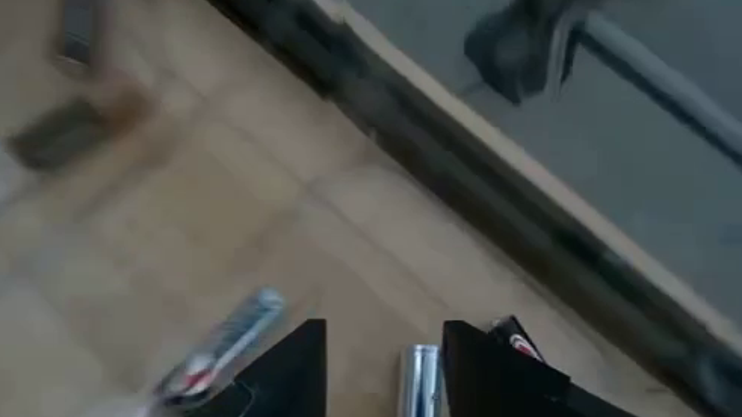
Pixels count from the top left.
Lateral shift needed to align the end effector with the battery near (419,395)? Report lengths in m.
0.019 m right
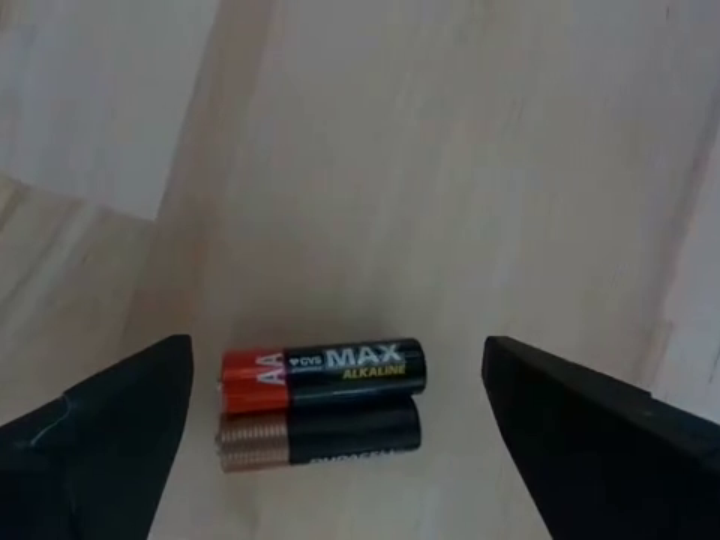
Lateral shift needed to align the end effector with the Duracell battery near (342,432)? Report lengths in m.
0.002 m right
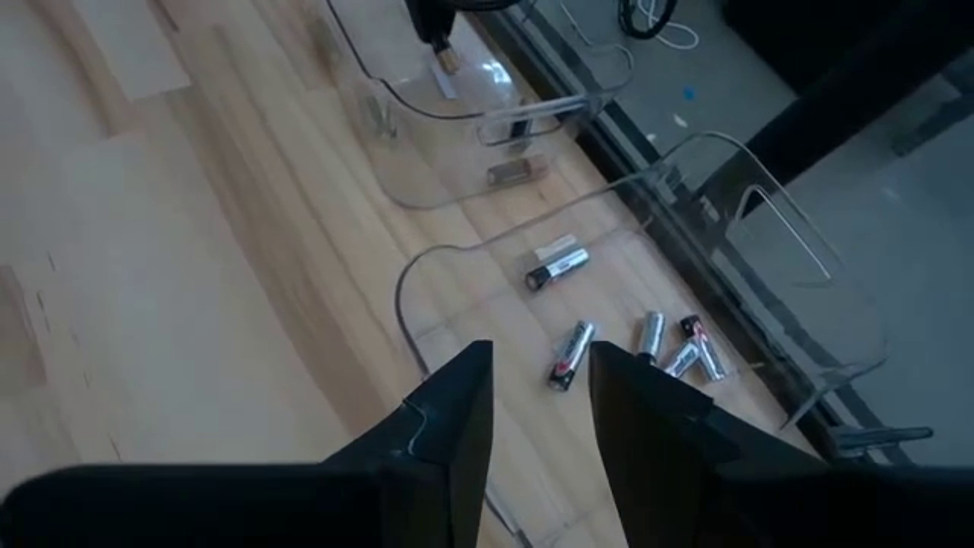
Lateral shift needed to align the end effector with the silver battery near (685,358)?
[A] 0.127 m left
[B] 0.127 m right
B
